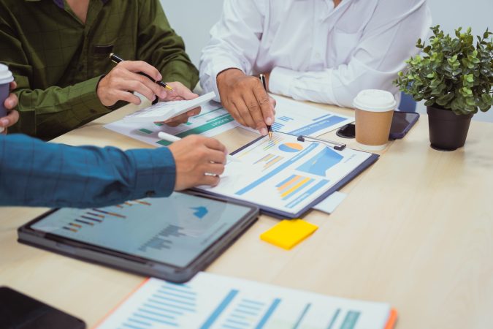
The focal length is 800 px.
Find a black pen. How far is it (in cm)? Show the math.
Pixel: (265, 88)
Endpoints: (261, 73), (271, 139)
Span in pixels = sqrt((271 - 261)**2 + (139 - 73)**2) = 67 px
Actual span ~ 12.7 cm
Depth = focal length * actual span / span in pixels = 800 * 12.7 / 67 = 151.6 cm
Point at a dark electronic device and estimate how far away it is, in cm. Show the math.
Pixel: (144, 233)
Endpoints: (20, 237), (256, 218)
Span in pixels = sqrt((256 - 20)**2 + (237 - 218)**2) = 237 px
Actual span ~ 33.1 cm
Depth = focal length * actual span / span in pixels = 800 * 33.1 / 237 = 111.7 cm
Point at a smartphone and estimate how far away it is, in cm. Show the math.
Pixel: (395, 127)
Endpoints: (336, 134), (417, 120)
Span in pixels = sqrt((417 - 336)**2 + (134 - 120)**2) = 82 px
Actual span ~ 15.4 cm
Depth = focal length * actual span / span in pixels = 800 * 15.4 / 82 = 150.2 cm
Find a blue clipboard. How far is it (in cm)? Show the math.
Pixel: (309, 206)
Endpoints: (193, 188), (379, 156)
Span in pixels = sqrt((379 - 193)**2 + (188 - 156)**2) = 189 px
Actual span ~ 29.4 cm
Depth = focal length * actual span / span in pixels = 800 * 29.4 / 189 = 124.4 cm
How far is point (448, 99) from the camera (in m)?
1.347
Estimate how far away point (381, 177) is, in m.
1.297
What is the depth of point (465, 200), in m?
1.228
